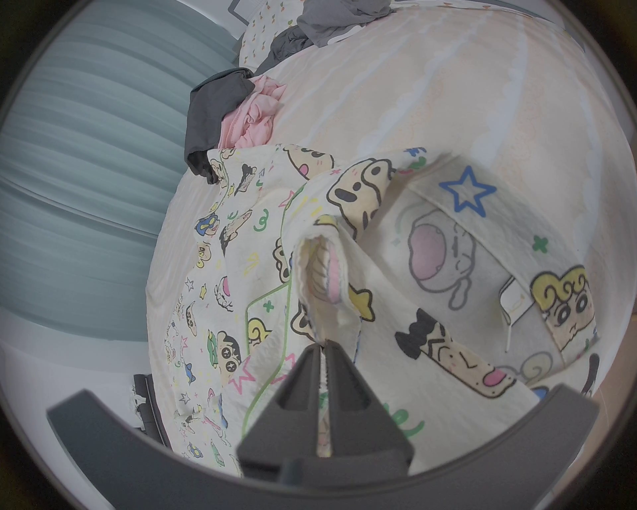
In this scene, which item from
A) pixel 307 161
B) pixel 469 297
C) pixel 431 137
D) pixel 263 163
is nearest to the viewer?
pixel 469 297

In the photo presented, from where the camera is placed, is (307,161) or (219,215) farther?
(219,215)

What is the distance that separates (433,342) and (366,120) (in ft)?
0.545

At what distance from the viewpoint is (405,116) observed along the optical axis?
0.336 feet

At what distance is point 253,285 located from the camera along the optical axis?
132mm

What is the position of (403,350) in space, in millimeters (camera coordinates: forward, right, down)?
(75, 43, 48)

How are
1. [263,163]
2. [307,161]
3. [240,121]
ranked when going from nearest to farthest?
[307,161]
[263,163]
[240,121]

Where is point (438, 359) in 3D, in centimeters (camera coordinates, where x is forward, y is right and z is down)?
(6.2, 5.6, 4.8)

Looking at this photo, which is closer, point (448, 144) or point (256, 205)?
point (448, 144)

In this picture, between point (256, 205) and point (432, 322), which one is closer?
point (432, 322)

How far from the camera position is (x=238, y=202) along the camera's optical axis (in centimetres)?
18.3

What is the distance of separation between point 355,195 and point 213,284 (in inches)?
7.84

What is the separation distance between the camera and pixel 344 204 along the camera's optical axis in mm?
88

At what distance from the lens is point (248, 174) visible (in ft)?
0.624

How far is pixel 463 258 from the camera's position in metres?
0.067

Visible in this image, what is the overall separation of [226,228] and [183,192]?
69.6cm

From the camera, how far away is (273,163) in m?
0.137

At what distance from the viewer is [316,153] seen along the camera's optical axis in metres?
0.123

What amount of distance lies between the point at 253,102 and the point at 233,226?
200 millimetres

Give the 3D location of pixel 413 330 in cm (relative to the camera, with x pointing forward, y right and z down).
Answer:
(7.1, 4.5, 3.6)

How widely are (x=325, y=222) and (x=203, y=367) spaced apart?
262 millimetres

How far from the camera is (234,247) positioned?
0.527ft

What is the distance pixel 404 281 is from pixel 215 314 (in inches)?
7.49
